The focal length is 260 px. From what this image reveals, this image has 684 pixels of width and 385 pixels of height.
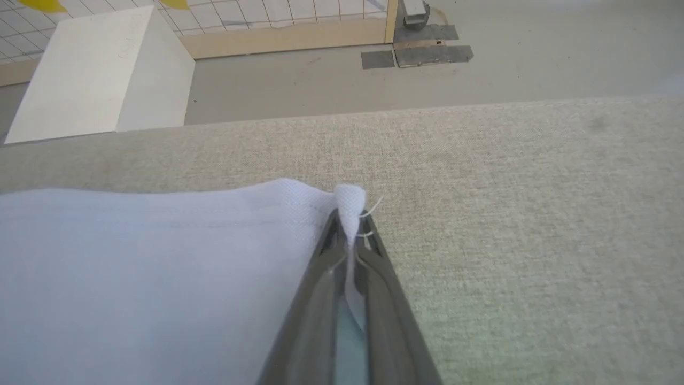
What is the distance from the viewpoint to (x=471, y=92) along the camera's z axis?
0.60m

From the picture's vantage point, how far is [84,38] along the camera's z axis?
1.788 ft

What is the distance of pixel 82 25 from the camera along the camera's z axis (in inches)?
21.19

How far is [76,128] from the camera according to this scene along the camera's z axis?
454 millimetres
